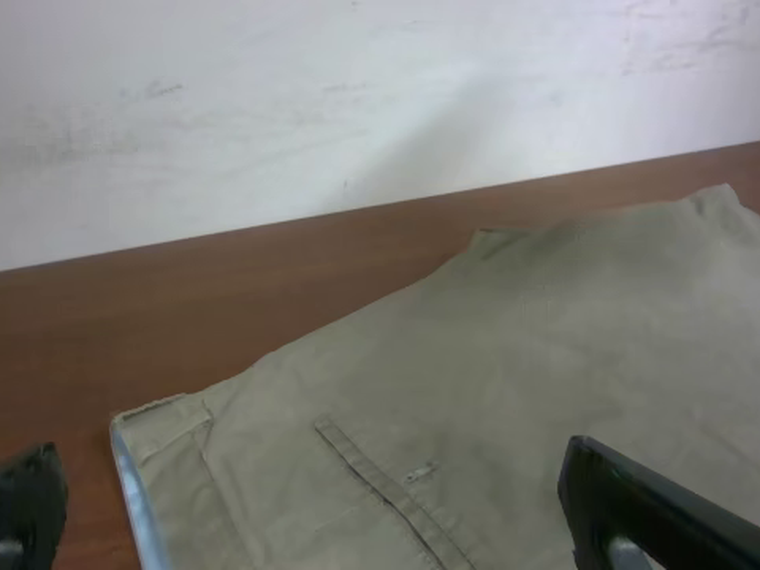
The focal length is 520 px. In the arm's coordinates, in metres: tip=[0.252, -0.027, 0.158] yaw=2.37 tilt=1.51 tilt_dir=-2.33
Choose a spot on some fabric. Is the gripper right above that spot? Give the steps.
Fabric: pixel (619, 326)
Spot straight below the gripper: below the picture
Error right in the picture ≈ 0.213 m
Error up in the picture ≈ 0.257 m
Picture right, in the arm's axes = (cos(yaw), sin(yaw)) = (cos(2.37), sin(2.37)) = (-0.717, 0.697)
Picture up, in the arm's axes = (-sin(yaw), cos(yaw)) = (-0.697, -0.717)
Move = error right × picture right + error up × picture up = 0.213 × (-0.717, 0.697) + 0.257 × (-0.697, -0.717) = (-0.332, -0.036) m
New position = tip + move = (0.252, -0.027) + (-0.332, -0.036) = (-0.080, -0.063) m
Distance to move = √((-0.332)² + (-0.036)²) = 0.334 m
Lined up (within 0.02 m)? 0.334 ≥ 0.02, so no
